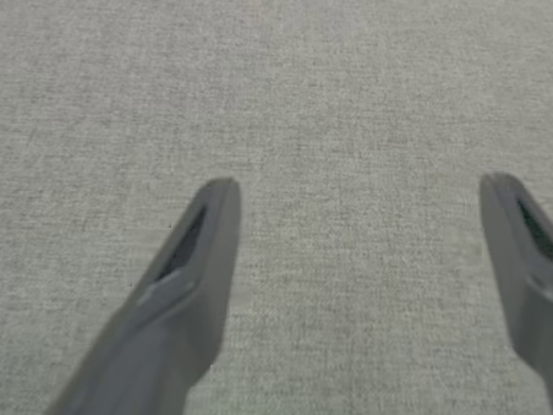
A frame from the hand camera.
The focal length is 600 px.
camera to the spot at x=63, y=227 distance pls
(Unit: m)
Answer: about 0.195 meters
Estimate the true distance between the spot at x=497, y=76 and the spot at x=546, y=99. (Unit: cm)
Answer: about 2.3 centimeters
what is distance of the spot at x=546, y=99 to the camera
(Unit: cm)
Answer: about 23.5 centimeters
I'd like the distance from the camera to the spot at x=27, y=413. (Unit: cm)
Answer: about 16.6 centimeters
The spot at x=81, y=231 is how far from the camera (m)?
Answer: about 0.194 meters
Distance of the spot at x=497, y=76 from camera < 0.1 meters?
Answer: no
